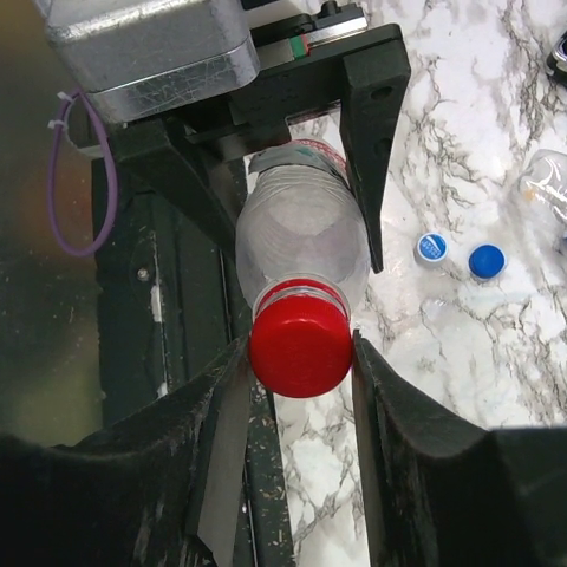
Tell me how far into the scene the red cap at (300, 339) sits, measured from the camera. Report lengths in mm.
135
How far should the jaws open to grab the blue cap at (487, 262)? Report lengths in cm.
3.2
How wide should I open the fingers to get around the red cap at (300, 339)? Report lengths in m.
0.030
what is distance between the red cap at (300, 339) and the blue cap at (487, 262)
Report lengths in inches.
13.1
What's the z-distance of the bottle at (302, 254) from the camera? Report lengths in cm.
17.5
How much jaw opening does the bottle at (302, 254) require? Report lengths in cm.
5.6
